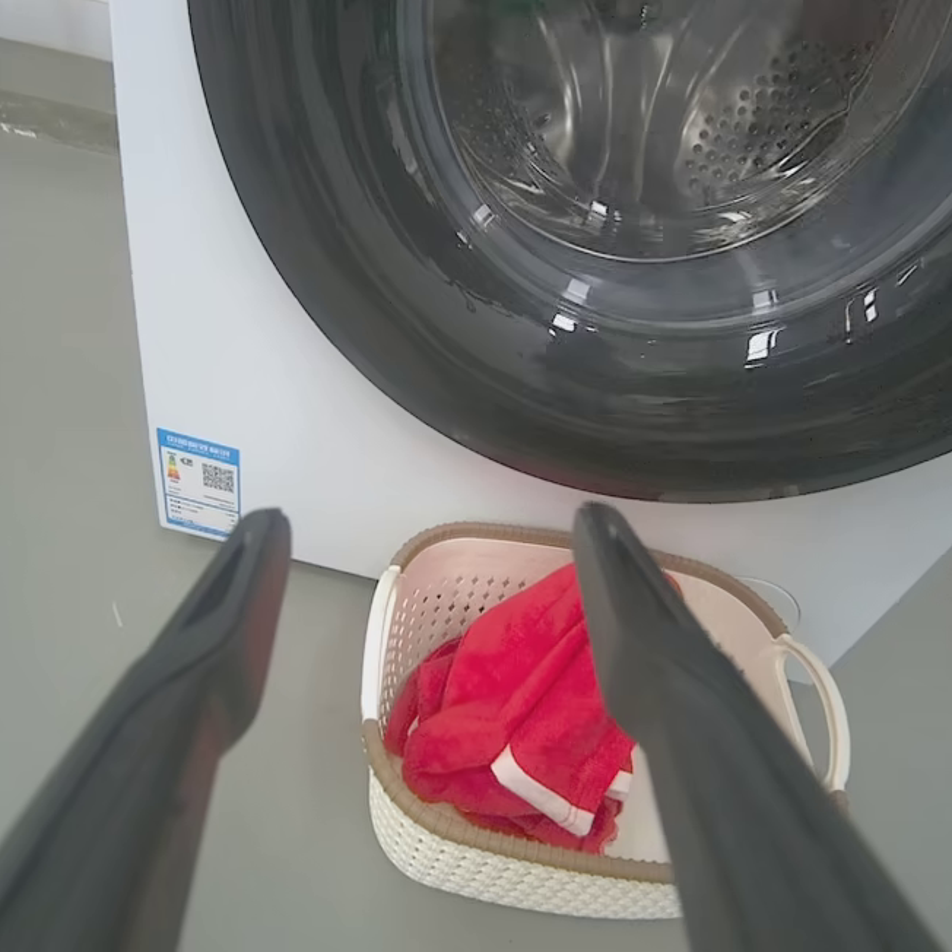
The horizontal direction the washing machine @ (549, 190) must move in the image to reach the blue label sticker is left.
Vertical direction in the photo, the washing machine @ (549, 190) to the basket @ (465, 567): down.
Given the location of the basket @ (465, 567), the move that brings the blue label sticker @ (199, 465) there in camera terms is 219 mm to the right, 79 mm down and 38 mm back.
